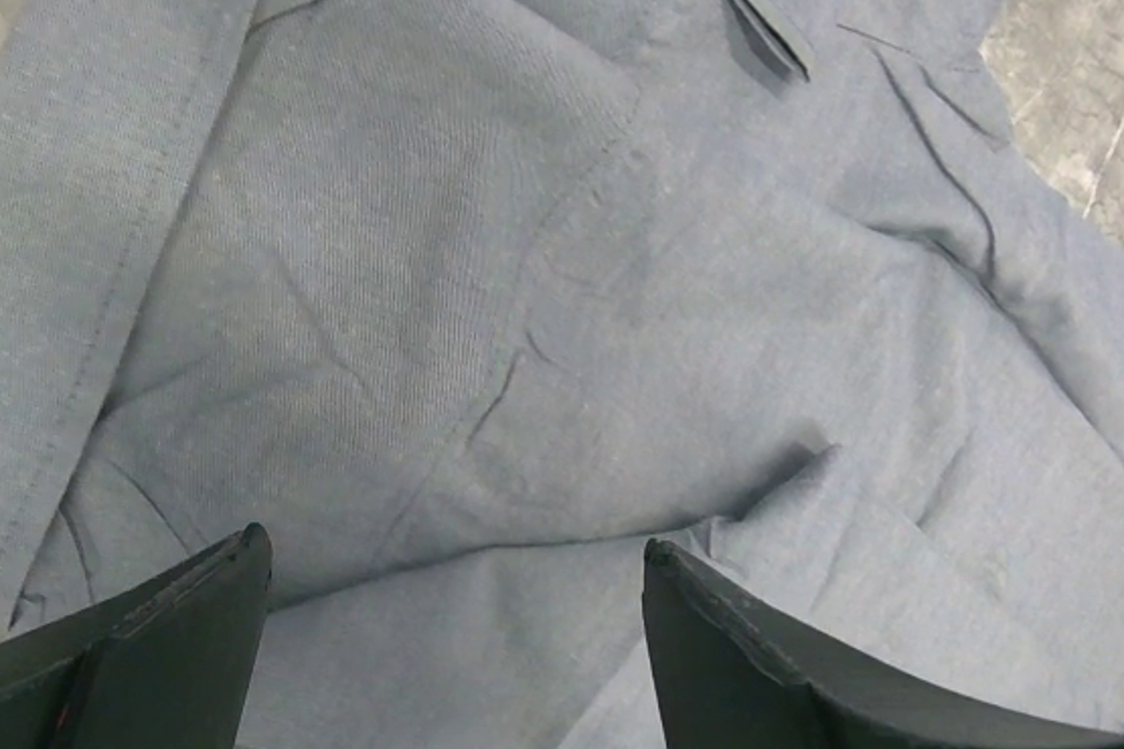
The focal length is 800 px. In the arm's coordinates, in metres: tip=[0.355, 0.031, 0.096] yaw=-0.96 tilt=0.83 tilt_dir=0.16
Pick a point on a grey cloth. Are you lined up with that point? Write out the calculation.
Grey cloth: pixel (480, 280)
Where the gripper would land, going straight down: (352, 487)
Offset right in the image ≈ 0.038 m
Offset up in the image ≈ 0.056 m
Image right, in the arm's axes = (cos(yaw), sin(yaw)) = (cos(-0.96), sin(-0.96)) = (0.574, -0.819)
Image up, in the arm's axes = (-sin(yaw), cos(yaw)) = (0.819, 0.574)
Move = offset right * image right + offset up * image up = 0.038 * (0.574, -0.819) + 0.056 * (0.819, 0.574) = (0.068, 0.001) m
Goal = tip + move = (0.355, 0.031) + (0.068, 0.001) = (0.423, 0.032) m
Length of the move = sqrt(0.068^2 + 0.001^2) = 0.068 m
Lined up (within 0.02 m)? 0.068 >= 0.02, so no
